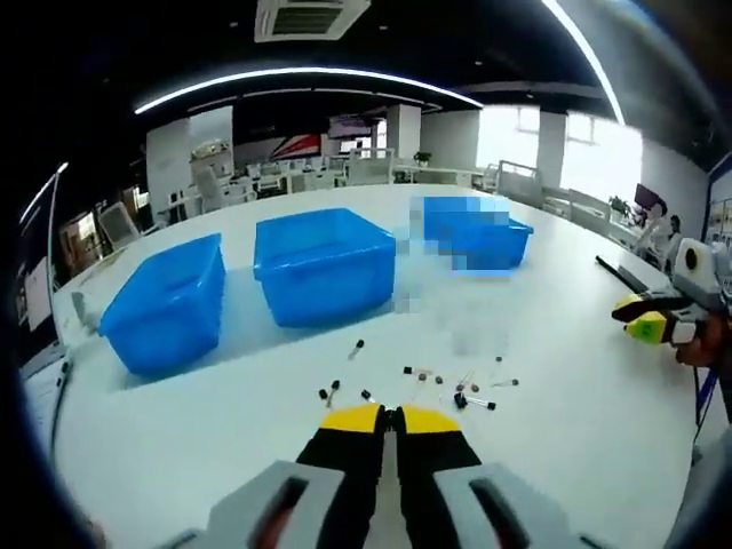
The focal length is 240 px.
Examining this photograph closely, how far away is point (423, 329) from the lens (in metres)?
0.19

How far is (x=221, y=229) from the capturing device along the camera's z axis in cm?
46.4

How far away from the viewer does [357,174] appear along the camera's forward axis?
218.8cm

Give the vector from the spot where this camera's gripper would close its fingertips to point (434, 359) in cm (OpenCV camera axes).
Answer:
(3.8, -0.7, 3.7)

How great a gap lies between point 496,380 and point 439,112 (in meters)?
6.77

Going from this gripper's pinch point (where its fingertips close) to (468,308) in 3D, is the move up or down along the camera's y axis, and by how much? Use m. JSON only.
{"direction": "up", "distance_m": 0.040}

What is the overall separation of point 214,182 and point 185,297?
205.4cm

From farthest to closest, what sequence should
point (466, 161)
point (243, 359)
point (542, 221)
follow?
point (466, 161) → point (542, 221) → point (243, 359)

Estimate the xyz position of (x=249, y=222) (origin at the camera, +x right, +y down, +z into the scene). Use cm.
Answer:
(-31.8, -17.8, 49.0)

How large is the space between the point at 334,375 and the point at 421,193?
2.597 ft

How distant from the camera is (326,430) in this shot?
0.08 meters

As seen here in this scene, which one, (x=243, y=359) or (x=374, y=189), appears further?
(x=374, y=189)

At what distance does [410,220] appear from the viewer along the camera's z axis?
47.2 cm

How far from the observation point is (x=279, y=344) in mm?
169

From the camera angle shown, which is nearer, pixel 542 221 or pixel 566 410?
pixel 566 410

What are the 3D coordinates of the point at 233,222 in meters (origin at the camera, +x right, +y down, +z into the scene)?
(-0.382, -0.191, 0.508)

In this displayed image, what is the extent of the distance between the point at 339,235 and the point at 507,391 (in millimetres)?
281

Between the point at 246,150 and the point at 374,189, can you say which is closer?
the point at 374,189

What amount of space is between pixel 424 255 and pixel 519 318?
155 millimetres

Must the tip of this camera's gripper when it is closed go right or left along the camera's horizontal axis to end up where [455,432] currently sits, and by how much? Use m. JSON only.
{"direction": "right", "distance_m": 0.031}

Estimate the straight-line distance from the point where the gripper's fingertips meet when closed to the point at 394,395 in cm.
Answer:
1.7

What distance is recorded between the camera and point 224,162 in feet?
8.57

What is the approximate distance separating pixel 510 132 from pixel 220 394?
566.1cm

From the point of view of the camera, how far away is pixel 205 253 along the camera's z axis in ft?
0.80

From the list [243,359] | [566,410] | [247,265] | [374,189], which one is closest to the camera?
[566,410]

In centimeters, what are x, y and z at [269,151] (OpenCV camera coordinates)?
(-241.7, -308.9, 399.2)

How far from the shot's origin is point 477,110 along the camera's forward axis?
3.92 metres
